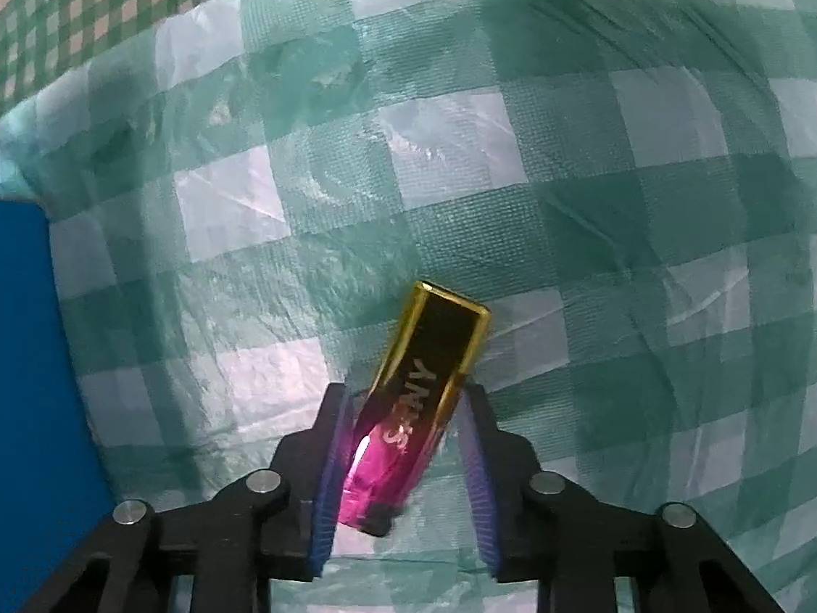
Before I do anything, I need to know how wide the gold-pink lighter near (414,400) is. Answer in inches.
About 0.9 in
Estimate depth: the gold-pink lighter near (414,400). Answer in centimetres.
About 11.4 cm
